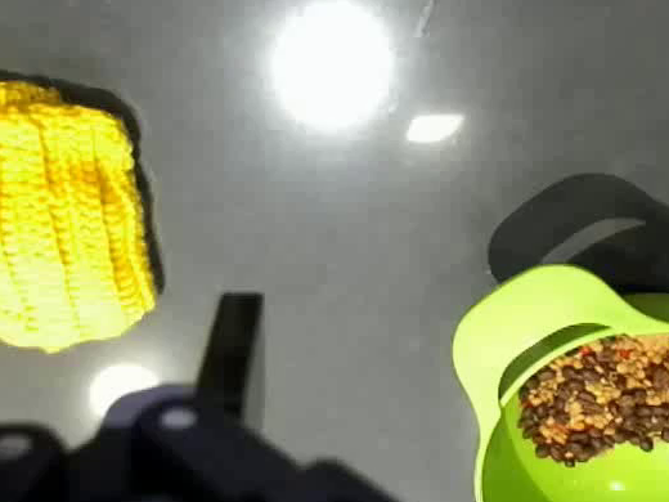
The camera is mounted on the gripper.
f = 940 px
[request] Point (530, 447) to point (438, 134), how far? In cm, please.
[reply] 19.4 cm
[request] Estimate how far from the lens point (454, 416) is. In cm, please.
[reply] 58.1 cm
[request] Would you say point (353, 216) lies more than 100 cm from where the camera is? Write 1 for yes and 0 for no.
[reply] 0
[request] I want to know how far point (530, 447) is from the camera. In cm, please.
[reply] 55.4 cm
